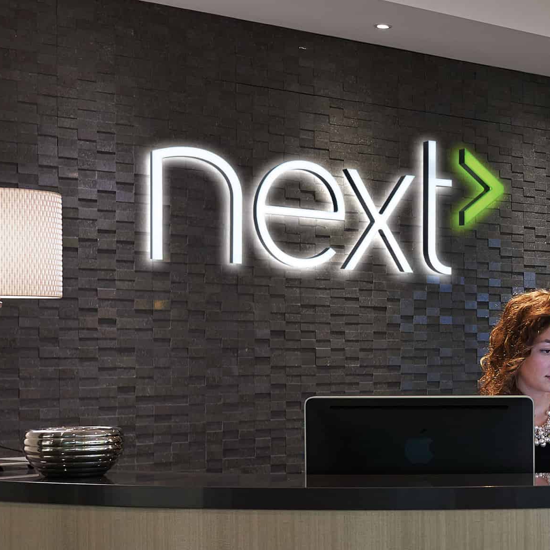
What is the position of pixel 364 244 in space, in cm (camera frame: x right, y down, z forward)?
(40, -13, 502)

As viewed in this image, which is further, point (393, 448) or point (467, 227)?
point (467, 227)

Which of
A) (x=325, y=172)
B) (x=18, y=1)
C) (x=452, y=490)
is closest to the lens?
(x=452, y=490)

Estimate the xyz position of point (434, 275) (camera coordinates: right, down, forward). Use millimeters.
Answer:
(738, 3, 5284)

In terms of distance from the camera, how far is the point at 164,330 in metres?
4.39

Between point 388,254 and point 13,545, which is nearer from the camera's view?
point 13,545

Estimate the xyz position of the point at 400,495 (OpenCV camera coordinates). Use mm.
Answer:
(250, 436, 2265)

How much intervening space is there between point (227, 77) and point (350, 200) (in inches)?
31.3

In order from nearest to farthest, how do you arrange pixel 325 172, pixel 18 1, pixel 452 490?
pixel 452 490 < pixel 18 1 < pixel 325 172

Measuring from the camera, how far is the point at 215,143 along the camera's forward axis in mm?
4570

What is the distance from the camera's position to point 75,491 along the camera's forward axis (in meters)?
2.39

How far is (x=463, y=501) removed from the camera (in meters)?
2.27

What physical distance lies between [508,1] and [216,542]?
3.33m

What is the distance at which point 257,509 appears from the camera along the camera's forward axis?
2.29 m

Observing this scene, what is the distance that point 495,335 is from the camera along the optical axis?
3607mm

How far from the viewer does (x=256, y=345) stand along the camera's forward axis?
183 inches

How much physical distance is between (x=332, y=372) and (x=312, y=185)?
807mm

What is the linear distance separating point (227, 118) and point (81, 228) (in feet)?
2.66

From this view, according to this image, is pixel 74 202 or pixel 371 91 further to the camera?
pixel 371 91

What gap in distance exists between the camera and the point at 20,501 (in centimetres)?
244

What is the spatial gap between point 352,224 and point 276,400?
856 mm

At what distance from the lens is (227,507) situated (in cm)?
230

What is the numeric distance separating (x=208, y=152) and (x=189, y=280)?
0.52 metres
